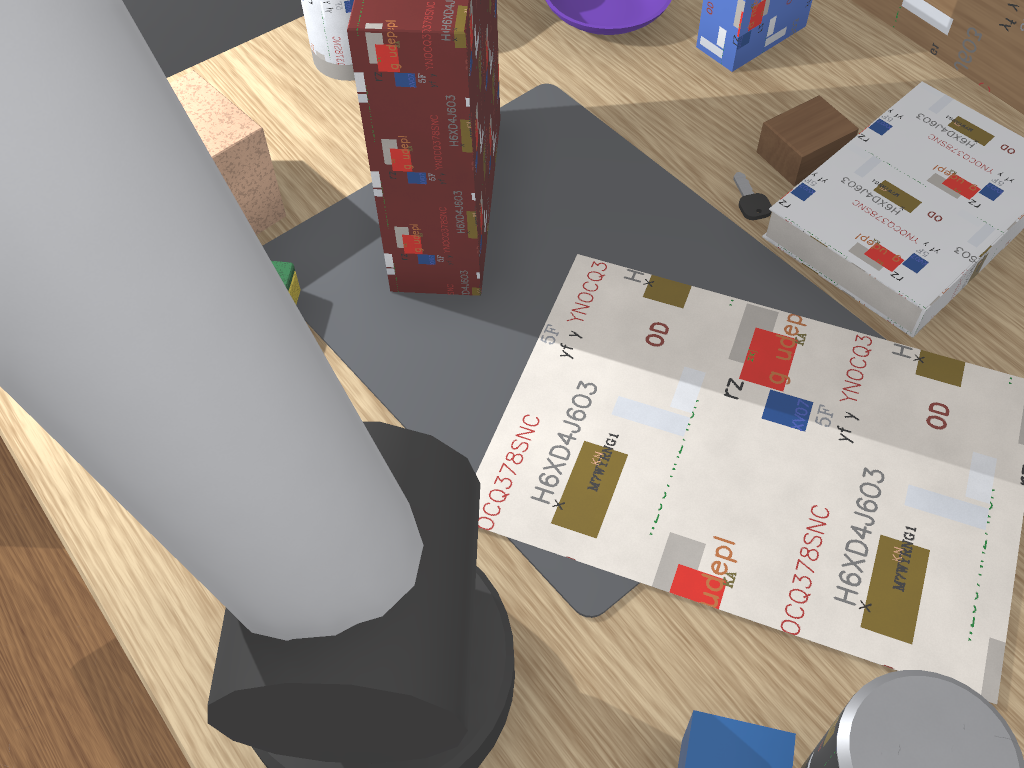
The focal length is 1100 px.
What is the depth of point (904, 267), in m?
0.686
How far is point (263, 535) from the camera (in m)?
0.355
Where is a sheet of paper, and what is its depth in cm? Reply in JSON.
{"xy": [769, 470], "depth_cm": 63.4}
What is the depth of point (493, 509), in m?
0.622
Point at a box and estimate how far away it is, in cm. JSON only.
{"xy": [429, 134], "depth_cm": 59.7}
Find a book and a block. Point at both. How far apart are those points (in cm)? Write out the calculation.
Book: at (908, 207), depth ~ 71.5 cm
Block: at (804, 138), depth ~ 74.9 cm
Difference in the image plane ~ 7.9 cm
Depth difference = 74.9 - 71.5 = 3.4 cm
Straight-line distance = sqrt(difference in the image plane**2 + depth difference**2) = sqrt(7.9**2 + 3.4**2) = 8.6 cm
